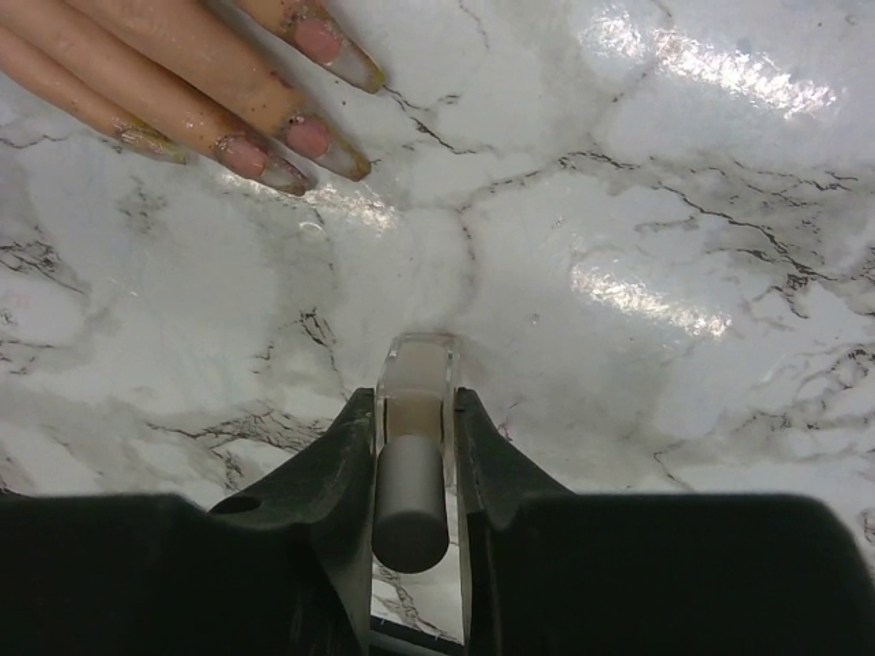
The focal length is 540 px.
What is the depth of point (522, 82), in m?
0.131
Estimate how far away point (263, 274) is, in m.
0.162
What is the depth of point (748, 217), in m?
0.138
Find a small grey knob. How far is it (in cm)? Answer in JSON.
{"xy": [412, 536], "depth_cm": 10.4}
